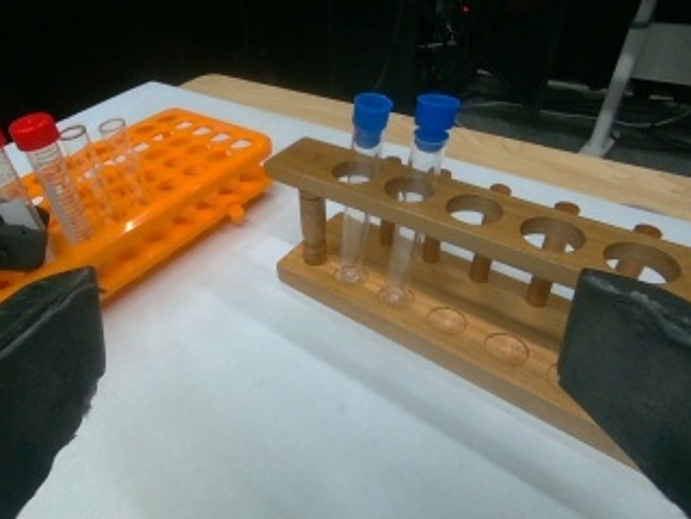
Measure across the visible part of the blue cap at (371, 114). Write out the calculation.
Real size ~ 2.4 cm
Opposite edges: (368, 146), (374, 93)
Apparent size = sqrt((374 - 368)**2 + (146 - 93)**2) = 53 px
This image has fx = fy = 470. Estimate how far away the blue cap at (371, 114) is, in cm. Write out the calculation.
Depth = focal length * real size / apparent size = 470 * 2.4 / 53 = 21.3 cm
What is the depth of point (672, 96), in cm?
168.2
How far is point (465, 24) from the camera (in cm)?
183.7
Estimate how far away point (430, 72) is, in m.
1.70
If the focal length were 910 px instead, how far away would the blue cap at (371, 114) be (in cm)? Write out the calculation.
Depth = focal length * real size / apparent size = 910 * 2.4 / 53 = 41.2 cm
